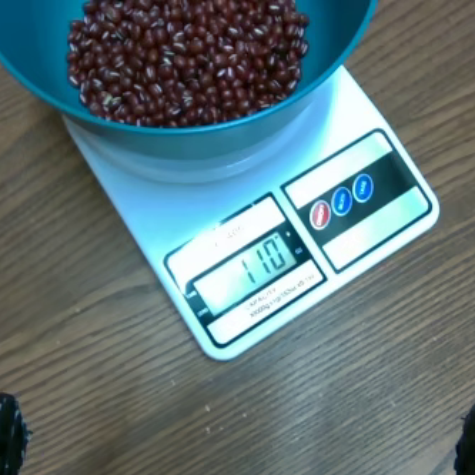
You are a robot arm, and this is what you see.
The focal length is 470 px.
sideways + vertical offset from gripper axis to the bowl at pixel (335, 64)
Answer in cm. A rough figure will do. Right: 3 centimetres, up: 6 centimetres
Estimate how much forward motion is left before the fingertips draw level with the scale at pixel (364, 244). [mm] 155 millimetres
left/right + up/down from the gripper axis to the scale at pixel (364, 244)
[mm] Right: 60 millimetres, down: 30 millimetres
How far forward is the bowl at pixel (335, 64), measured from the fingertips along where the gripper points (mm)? 115 millimetres
